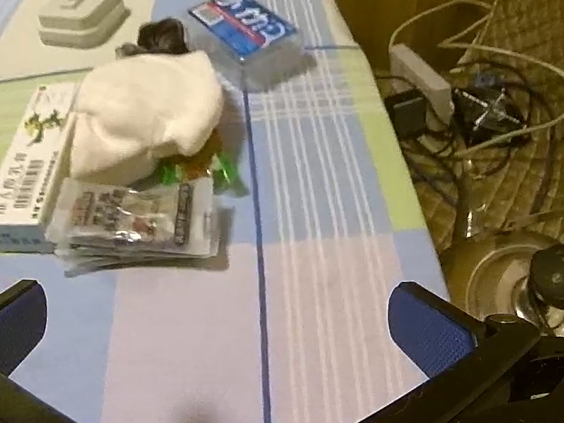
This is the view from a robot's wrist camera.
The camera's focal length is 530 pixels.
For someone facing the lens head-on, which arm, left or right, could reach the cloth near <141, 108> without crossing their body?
right
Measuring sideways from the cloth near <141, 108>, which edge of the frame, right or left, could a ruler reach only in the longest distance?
right
